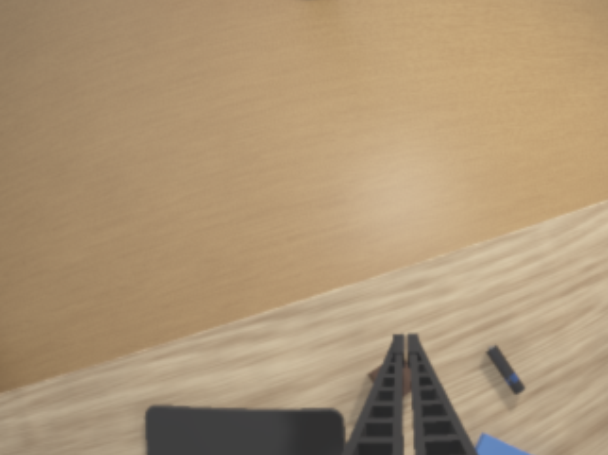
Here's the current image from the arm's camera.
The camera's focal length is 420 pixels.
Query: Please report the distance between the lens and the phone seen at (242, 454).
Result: 26.3 cm
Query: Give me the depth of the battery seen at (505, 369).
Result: 27.7 cm
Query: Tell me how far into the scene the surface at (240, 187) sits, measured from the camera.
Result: 120.5 cm
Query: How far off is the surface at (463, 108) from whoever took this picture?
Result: 132.0 cm
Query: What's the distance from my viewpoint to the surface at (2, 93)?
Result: 138.9 cm
